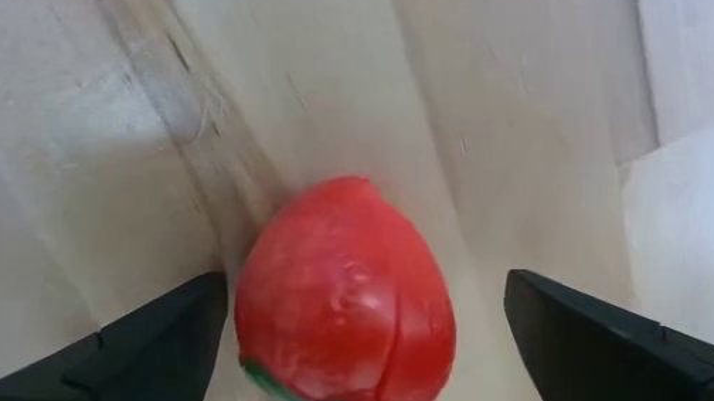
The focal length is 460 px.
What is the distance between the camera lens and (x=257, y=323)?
0.278 feet

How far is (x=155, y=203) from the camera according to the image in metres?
0.096

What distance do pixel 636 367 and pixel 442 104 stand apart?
2.43 inches

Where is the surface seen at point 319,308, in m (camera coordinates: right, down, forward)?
(-0.007, 0.019, 0.081)

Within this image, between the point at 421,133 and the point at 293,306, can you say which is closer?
the point at 293,306

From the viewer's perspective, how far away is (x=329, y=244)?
85 millimetres

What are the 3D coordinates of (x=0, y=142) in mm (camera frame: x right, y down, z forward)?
(-69, -11, 86)

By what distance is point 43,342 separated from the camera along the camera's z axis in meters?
0.099

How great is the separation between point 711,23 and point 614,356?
0.286ft

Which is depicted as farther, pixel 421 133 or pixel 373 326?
pixel 421 133

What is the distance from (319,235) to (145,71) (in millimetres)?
47

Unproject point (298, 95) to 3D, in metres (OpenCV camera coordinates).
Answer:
(-0.012, -0.022, 0.096)

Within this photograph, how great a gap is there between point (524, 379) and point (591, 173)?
0.200ft

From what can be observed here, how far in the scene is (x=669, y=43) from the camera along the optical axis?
0.112 metres

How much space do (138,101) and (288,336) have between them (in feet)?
0.179

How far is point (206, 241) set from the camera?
10.1 cm

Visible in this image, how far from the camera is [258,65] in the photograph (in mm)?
93

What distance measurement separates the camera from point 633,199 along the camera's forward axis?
4.84 inches

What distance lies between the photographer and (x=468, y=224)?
0.114 metres

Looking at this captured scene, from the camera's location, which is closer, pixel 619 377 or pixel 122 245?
pixel 619 377
